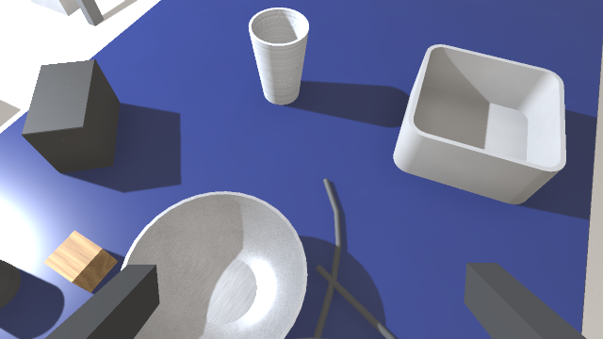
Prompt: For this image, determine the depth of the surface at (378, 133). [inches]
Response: about 17.6 inches

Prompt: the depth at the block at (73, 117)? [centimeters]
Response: about 36.1 centimeters

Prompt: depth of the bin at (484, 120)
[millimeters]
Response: about 457 millimeters

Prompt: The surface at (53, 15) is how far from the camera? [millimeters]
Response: about 1615 millimeters

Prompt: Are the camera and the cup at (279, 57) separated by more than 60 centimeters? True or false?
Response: false

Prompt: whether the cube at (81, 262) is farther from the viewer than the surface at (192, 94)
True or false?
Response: false

